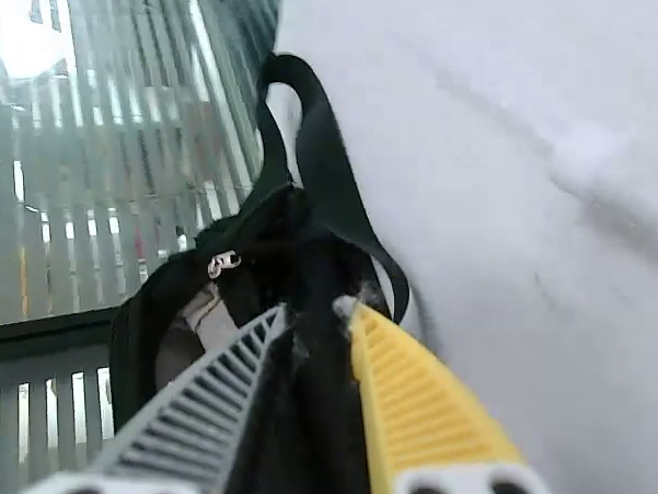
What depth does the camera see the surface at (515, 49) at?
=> around 20.1 centimeters
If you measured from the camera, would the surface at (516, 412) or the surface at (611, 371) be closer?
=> the surface at (611, 371)
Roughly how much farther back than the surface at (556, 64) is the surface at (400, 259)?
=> around 12.2 centimeters
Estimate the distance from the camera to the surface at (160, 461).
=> around 8.1 centimeters
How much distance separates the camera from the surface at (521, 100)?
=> around 20.2 centimeters
